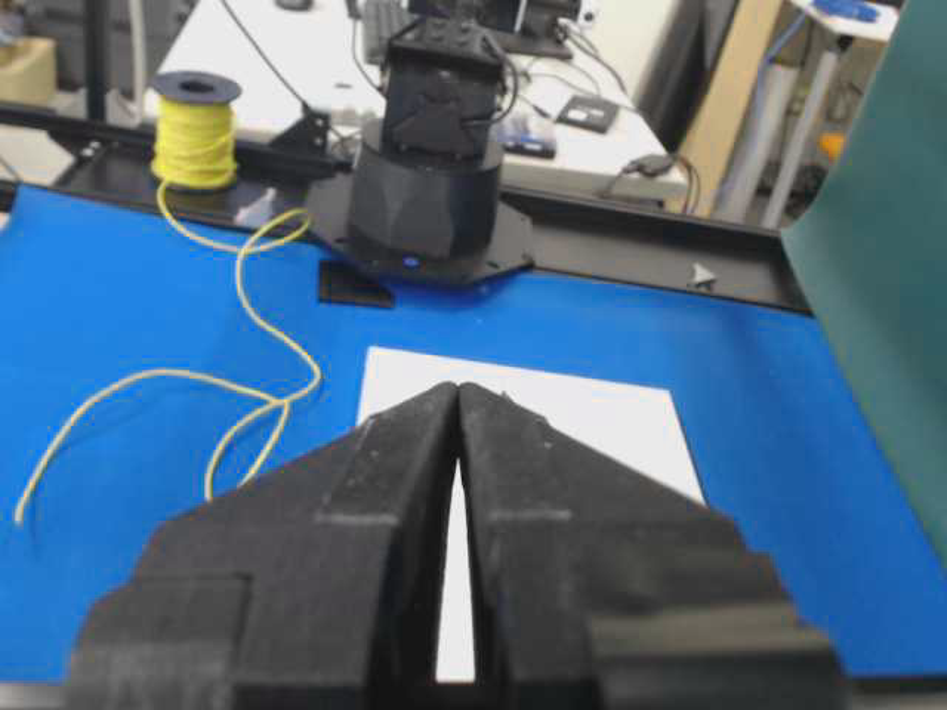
**Length of the yellow solder spool?**
10.2 cm

**What's the yellow solder spool's width?**
6.4 cm

